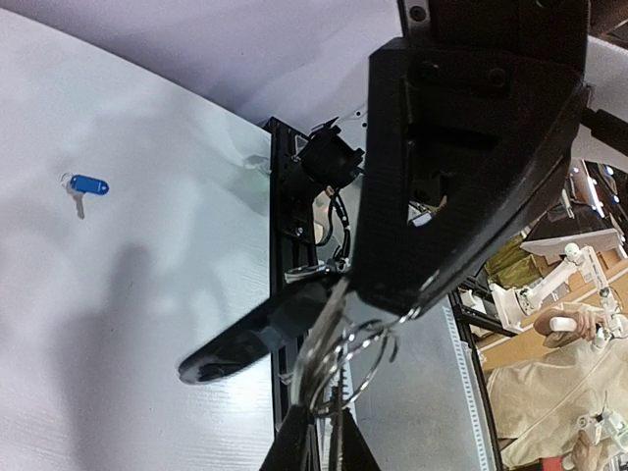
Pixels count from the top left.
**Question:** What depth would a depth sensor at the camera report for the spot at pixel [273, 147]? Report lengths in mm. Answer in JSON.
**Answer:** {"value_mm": 628}

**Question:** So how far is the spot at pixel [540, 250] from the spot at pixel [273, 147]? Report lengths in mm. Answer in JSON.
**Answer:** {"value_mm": 2759}

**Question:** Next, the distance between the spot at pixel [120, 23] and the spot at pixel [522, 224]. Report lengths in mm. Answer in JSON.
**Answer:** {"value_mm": 680}

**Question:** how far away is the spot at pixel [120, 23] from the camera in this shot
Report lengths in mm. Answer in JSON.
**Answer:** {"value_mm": 464}

